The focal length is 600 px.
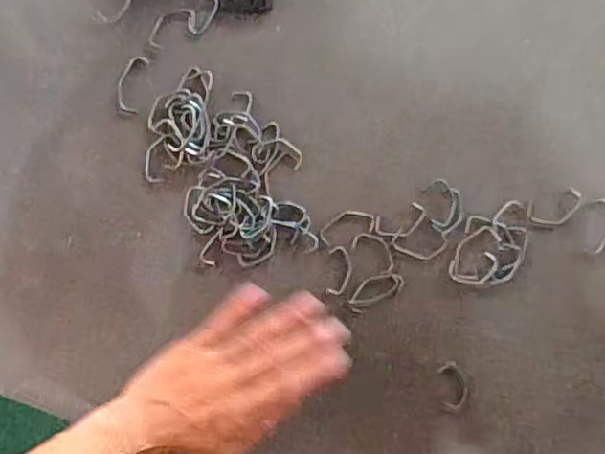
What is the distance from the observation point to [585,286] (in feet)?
1.41

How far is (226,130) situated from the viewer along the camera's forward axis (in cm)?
39.9

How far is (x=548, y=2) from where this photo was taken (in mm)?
406

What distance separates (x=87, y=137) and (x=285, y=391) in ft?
0.69

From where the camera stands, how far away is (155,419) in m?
0.37

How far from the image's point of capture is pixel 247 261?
41.0 centimetres

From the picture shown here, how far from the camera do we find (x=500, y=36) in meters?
0.40

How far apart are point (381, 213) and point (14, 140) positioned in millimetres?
256

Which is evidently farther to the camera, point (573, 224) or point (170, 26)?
point (573, 224)

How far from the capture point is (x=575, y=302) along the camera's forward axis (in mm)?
432

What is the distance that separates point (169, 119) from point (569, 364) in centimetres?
31.7

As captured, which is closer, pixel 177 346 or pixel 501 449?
pixel 177 346

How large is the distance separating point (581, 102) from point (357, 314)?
20.7cm

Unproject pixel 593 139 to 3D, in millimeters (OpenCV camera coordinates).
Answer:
(195, -60, 425)

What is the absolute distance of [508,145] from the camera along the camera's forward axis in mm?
420

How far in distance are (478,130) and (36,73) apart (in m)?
0.30

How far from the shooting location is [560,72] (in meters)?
0.41

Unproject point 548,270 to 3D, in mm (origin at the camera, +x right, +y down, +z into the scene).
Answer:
(164, 28, 430)

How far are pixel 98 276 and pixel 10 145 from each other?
10.9 cm

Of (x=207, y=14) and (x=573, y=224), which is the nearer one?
(x=207, y=14)

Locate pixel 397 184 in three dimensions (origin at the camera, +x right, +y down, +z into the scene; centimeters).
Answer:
(6.4, -3.0, 41.6)
